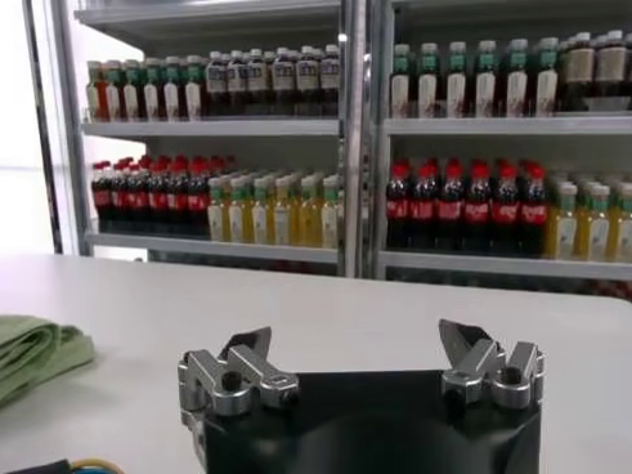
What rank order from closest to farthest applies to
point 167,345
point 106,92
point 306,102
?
point 167,345 → point 306,102 → point 106,92

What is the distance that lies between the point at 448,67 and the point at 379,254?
52.6 cm

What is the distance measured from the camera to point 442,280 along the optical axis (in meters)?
1.300

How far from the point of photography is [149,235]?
1.404 m

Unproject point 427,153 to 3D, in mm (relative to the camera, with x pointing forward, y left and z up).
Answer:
(1409, -377, 278)

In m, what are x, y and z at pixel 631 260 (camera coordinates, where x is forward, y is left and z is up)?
(1.003, -0.788, -0.059)

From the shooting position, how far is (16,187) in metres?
2.451

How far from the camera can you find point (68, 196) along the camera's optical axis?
2307mm

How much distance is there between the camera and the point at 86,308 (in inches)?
24.79

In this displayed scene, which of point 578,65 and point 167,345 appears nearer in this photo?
point 167,345

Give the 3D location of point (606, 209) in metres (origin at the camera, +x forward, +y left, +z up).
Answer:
(1.011, -0.727, 0.069)

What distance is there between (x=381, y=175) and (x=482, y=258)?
1.130ft

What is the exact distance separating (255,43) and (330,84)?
1.522ft

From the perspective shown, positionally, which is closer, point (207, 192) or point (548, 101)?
point (548, 101)

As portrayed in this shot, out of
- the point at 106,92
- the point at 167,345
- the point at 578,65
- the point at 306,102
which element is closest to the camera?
the point at 167,345

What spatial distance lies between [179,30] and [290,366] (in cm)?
138.1

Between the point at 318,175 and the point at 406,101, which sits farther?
the point at 318,175

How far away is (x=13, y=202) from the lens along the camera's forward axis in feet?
8.127

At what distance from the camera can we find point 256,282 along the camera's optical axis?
2.361 feet

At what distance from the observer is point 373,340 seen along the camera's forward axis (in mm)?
509

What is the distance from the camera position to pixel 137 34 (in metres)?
1.537

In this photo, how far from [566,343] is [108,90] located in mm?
1453

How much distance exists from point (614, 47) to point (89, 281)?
123.8 centimetres
